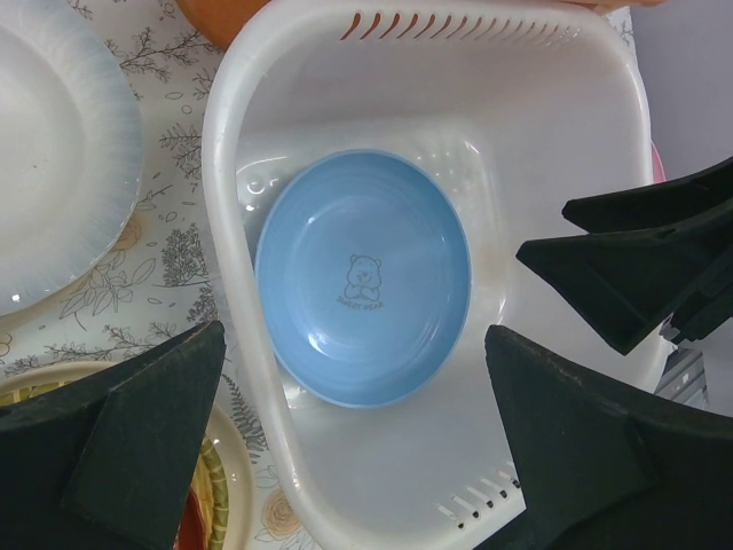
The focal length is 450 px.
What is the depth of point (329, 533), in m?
0.196
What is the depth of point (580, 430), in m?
0.087
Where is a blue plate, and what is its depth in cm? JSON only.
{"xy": [362, 264], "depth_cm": 36.6}
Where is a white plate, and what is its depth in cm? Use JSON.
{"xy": [70, 115], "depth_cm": 24.8}
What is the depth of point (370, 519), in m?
0.223
